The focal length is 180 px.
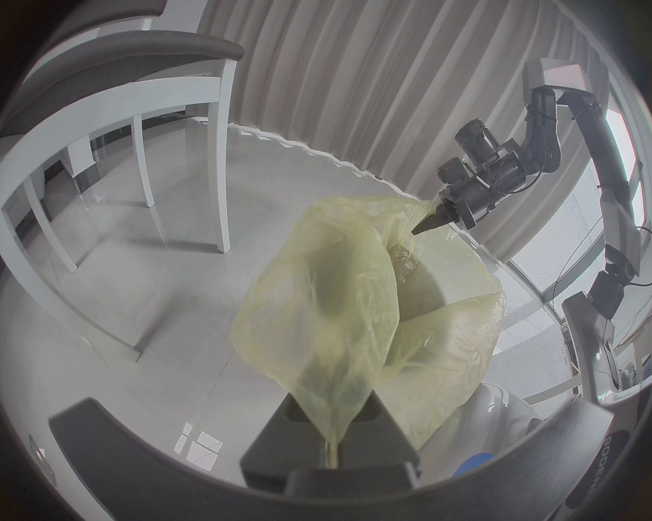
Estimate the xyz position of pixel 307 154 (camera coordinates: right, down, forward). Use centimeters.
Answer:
(-13.7, -77.1, 114.1)

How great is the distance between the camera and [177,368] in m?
0.239

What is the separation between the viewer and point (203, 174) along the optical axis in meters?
0.633

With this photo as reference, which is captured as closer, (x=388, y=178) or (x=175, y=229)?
(x=175, y=229)

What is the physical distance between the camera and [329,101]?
920 mm

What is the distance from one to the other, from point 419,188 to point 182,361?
5.076 feet

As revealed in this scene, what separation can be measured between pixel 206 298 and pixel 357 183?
1034 mm

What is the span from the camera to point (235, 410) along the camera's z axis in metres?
0.235

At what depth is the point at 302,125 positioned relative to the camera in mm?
1107

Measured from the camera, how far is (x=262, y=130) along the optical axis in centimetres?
116.4

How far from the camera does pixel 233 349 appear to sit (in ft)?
1.001

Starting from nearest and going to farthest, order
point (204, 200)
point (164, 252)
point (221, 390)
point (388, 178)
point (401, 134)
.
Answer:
point (221, 390)
point (164, 252)
point (204, 200)
point (401, 134)
point (388, 178)

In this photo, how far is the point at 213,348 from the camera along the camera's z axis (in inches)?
11.43

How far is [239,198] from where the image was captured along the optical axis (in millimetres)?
598

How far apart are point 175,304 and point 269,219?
0.387 meters

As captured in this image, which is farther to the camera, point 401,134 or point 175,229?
point 401,134

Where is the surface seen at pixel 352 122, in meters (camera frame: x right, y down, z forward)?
(0.173, -0.939, 0.987)

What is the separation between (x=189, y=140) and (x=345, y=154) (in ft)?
3.598

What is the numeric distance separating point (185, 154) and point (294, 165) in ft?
2.090

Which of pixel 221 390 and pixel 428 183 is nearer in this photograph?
pixel 221 390

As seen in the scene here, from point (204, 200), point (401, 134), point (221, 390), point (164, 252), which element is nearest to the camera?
point (221, 390)

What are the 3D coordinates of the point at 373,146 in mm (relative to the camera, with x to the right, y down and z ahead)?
(323, -796, 1064)

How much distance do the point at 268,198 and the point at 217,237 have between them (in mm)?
320
